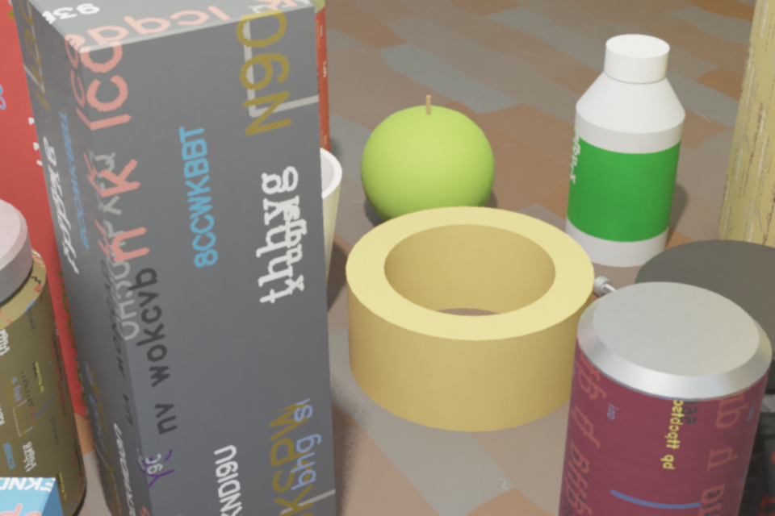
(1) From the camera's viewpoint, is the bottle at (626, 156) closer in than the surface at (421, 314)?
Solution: no
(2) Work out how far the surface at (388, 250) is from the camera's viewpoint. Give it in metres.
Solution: about 0.512 m
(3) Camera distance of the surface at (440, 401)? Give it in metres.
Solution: about 0.473 m
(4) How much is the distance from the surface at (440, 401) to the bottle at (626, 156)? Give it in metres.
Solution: about 0.167 m
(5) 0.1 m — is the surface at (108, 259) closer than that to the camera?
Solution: no
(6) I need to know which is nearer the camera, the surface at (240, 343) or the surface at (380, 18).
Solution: the surface at (240, 343)
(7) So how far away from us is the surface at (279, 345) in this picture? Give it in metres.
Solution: about 0.359 m
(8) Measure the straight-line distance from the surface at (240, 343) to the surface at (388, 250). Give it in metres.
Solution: about 0.171 m
